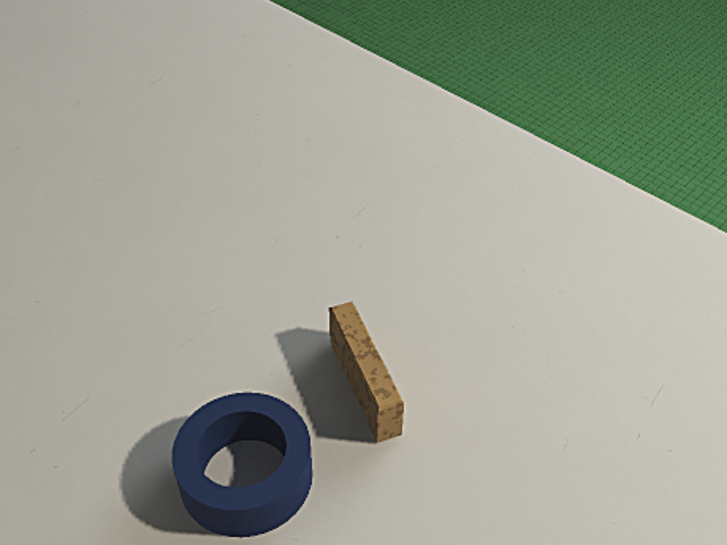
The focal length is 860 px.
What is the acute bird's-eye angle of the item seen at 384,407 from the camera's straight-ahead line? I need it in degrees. 21
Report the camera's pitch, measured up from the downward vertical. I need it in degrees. 45
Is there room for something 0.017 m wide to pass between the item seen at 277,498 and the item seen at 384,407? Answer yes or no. Yes
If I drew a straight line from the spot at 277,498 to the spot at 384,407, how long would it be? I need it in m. 0.051
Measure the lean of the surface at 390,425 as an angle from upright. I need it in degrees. 0
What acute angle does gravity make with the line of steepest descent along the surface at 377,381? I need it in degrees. 89
